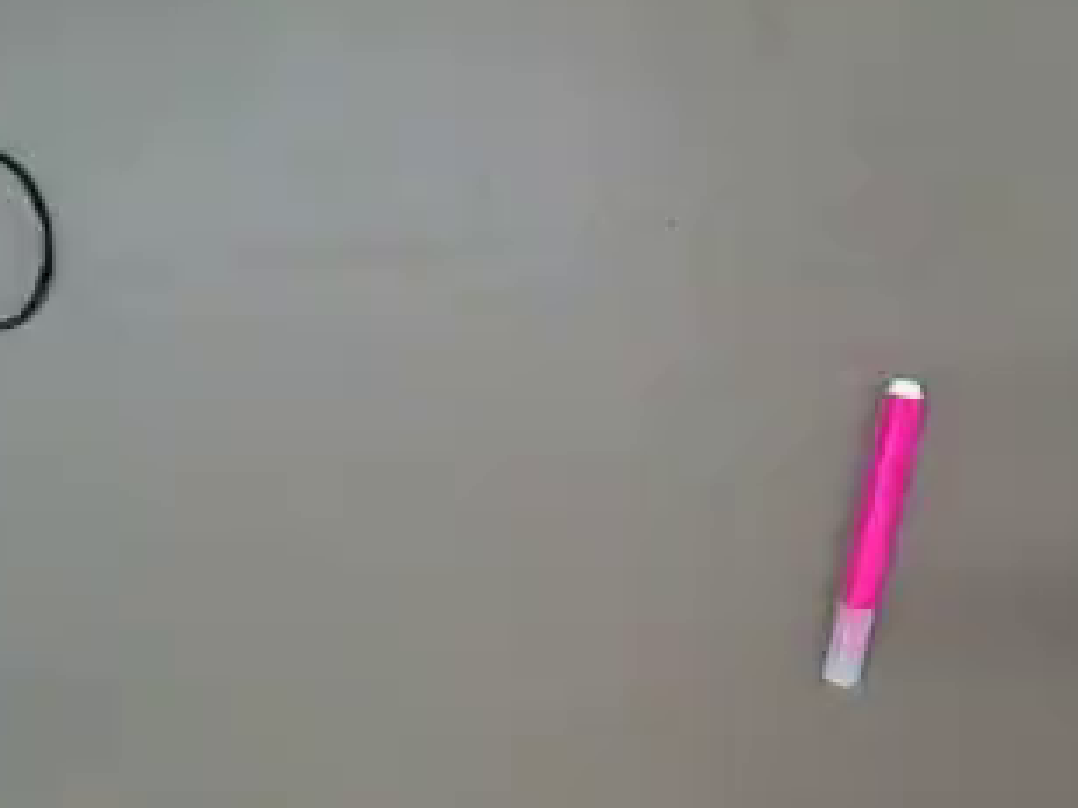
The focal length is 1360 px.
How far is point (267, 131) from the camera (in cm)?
55.7
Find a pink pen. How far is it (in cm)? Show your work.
Location: (901, 404)
Endpoints: (842, 687), (909, 383)
Size in the image = sqrt((909 - 842)^2 + (687 - 383)^2) = 311 px
Real size: about 13.2 cm
Distance from the camera = focal length * real size / size in the image = 1360 * 13.2 / 311 = 57.7 cm
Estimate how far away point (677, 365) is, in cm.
56.8
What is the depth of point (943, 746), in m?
0.59
